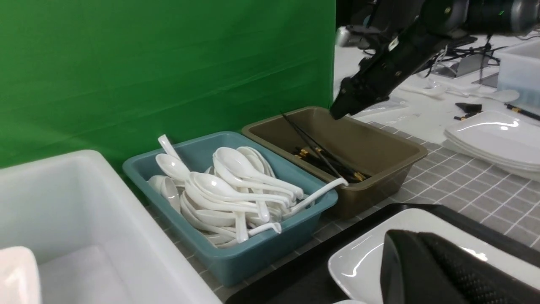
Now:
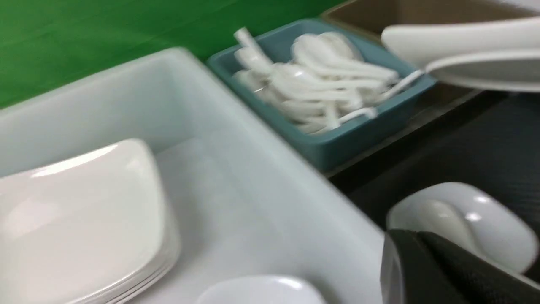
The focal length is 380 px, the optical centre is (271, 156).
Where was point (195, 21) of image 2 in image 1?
[115, 126]
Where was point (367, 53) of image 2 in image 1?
[278, 169]
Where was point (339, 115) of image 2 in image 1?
[249, 227]
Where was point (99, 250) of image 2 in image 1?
out of view
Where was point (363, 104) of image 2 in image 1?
[270, 218]
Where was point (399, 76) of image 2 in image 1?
[304, 193]
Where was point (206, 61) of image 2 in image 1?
[121, 163]
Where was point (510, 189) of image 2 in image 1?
out of view
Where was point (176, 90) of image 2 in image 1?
[83, 193]
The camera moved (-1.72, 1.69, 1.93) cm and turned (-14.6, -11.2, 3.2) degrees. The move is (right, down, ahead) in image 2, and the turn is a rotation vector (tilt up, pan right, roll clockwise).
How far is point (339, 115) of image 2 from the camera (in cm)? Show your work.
Same point in image 1: (249, 227)
Lens distortion: small
With the camera's turn undone = (249, 227) rotated by (14.6, 11.2, -3.2) degrees = (325, 128)
Shift in x = 325 - 339 = -14 px
Pixels from centre = 325 - 271 = 54 px
Depth = (focal length × move right - pixels from centre × move ahead) / shift = (380 × (-1.72) - 54 × 1.93) / (-14) = (-653.6 - 104.22) / (-14) = -757.82 / (-14) = 54.1 cm
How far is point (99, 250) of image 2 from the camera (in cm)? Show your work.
Same point in image 1: out of view, so can't triangulate
Depth ≈ 46.1 cm
